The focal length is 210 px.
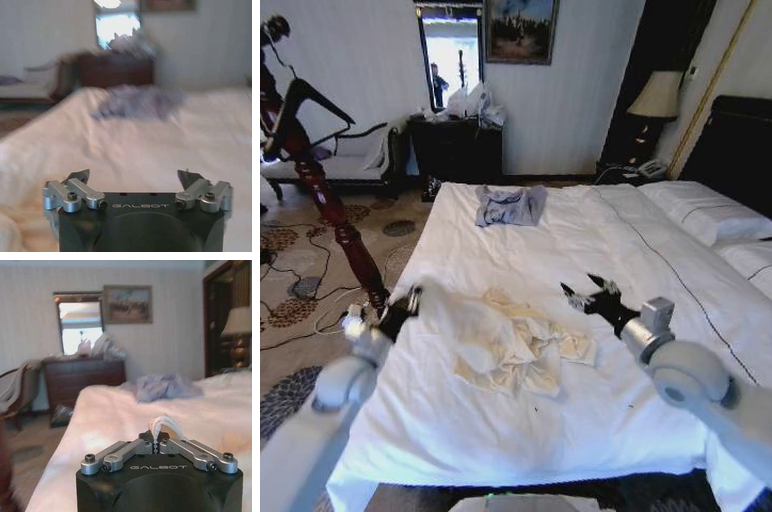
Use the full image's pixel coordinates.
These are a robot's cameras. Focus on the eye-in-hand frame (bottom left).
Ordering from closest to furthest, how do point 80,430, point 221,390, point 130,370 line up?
point 80,430 → point 221,390 → point 130,370

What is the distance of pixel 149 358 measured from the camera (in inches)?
141.93

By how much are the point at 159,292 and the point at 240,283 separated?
1.290 meters

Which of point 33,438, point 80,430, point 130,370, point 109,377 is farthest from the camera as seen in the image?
point 130,370

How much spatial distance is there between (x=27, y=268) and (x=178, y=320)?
2474 mm

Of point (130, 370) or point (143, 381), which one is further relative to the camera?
point (130, 370)

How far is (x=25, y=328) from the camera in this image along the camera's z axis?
3.249 meters

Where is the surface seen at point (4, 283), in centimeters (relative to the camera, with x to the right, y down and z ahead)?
(-174.7, -148.0, 313.6)

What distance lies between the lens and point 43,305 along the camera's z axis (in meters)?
3.245

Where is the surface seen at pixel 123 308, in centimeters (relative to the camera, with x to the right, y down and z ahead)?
(-4.3, -126.2, 342.2)

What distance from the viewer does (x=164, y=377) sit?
1.255m

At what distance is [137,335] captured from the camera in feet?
11.553

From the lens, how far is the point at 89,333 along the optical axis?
11.027 feet

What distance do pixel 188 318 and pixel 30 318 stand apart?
2.574m

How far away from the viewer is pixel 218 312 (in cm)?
350.8

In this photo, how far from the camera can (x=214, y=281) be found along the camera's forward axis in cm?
340.4

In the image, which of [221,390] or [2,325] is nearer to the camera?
[221,390]

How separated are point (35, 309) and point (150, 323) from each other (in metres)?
1.808

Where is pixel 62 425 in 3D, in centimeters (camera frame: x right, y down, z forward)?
(-83.3, 51.5, 277.5)

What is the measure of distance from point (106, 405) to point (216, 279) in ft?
10.879

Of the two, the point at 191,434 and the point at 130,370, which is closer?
the point at 191,434

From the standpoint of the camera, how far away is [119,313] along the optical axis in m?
3.422

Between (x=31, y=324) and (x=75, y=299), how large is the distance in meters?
0.767
